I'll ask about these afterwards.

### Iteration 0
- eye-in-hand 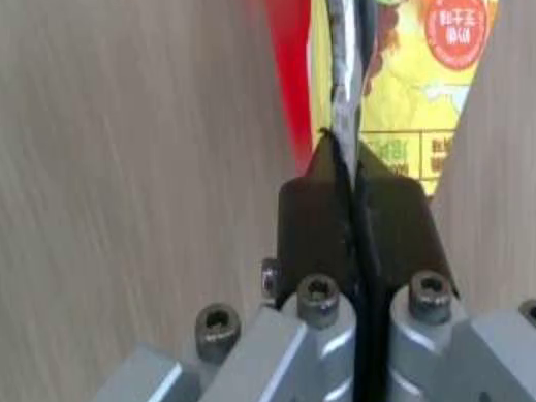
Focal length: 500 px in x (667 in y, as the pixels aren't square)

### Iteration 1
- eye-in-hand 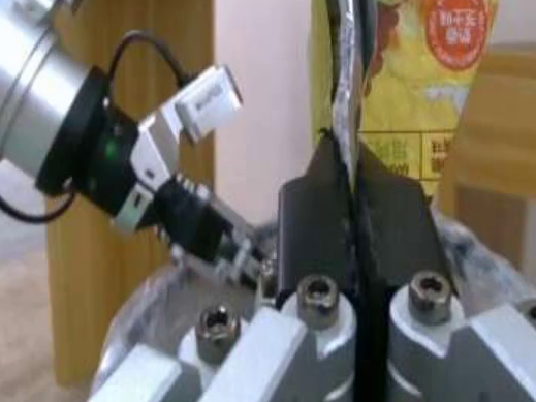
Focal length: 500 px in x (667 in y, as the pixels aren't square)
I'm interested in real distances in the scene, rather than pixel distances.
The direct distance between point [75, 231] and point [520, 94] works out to 78.2 cm.
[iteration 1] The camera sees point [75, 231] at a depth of 92.9 cm.
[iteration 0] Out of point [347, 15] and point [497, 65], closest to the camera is point [347, 15].
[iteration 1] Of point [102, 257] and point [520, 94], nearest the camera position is point [520, 94].
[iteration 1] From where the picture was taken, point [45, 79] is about 28.0 cm away.
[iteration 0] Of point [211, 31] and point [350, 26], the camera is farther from point [211, 31].
